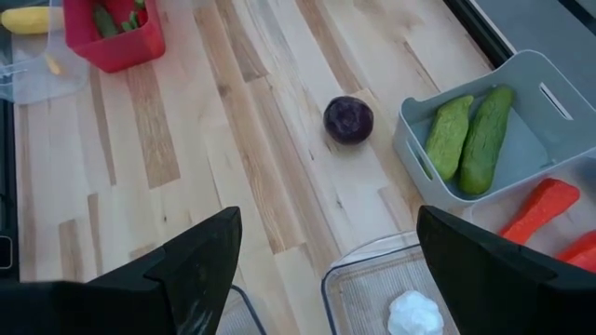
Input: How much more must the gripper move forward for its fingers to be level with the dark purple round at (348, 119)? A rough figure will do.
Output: roughly 281 mm
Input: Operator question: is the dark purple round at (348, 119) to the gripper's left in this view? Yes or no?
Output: no
